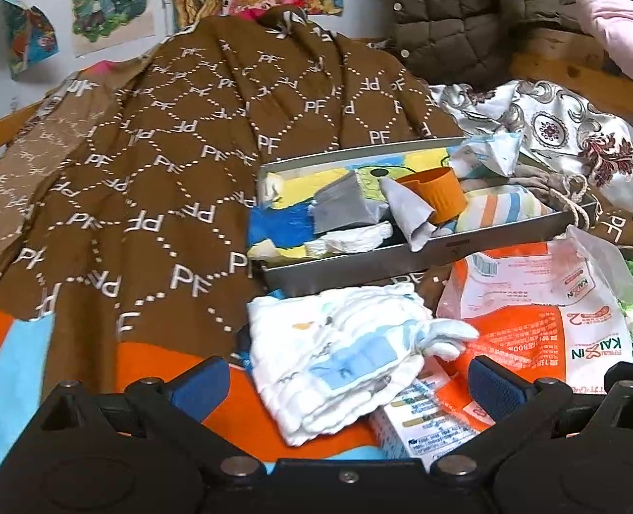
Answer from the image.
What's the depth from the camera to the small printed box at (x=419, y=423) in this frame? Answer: 19.0cm.
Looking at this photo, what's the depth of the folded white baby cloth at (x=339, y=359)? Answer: 20.0cm.
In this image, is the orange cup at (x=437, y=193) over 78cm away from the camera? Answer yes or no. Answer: No.
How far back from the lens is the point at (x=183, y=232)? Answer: 31.7cm.
